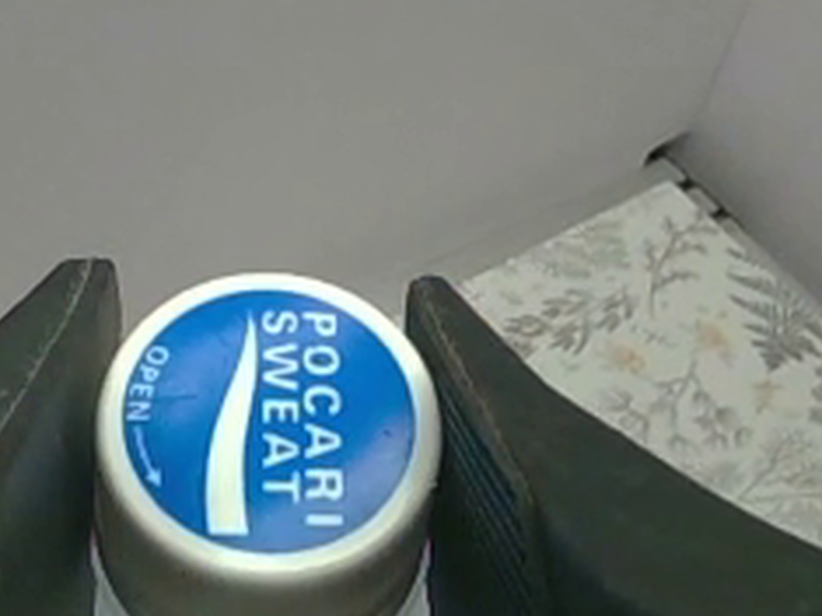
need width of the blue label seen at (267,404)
24 mm
